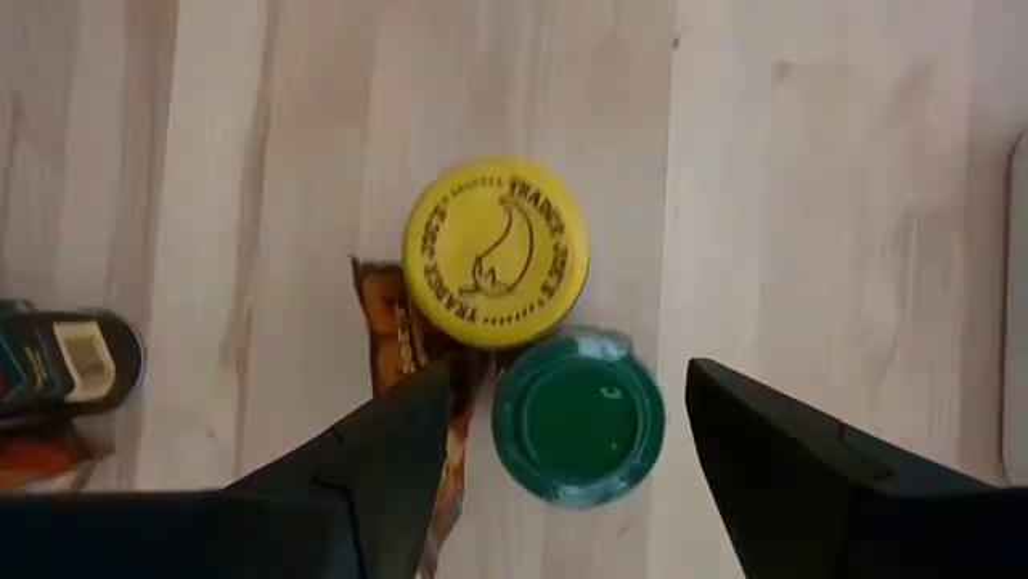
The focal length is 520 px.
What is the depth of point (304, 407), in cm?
23.6
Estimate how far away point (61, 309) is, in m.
0.238
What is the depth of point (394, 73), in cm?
24.3
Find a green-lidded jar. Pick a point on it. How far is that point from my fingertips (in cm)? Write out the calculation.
Where the fingertips would meet: pixel (567, 380), depth ≈ 10.9 cm
Green-lidded jar: pixel (577, 417), depth ≈ 13.1 cm
Ahead = object depth - fingertip depth = 13.1 - 10.9 = 2.2 cm
Right of the fingertips ≈ 0.5 cm
Down from the fingertips ≈ 1.3 cm
Distance = √(ahead² + right² + down²) = √(2.2² + 0.5² + 1.3²) = 2.6 cm
